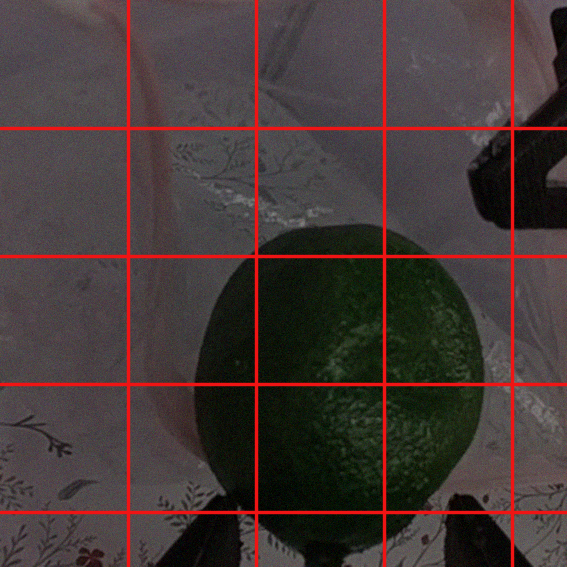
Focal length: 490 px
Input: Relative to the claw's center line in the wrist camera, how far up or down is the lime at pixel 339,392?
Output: Up: 3.3 cm
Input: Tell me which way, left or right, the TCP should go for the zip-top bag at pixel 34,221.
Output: Left
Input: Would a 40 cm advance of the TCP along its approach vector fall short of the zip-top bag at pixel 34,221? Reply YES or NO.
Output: NO
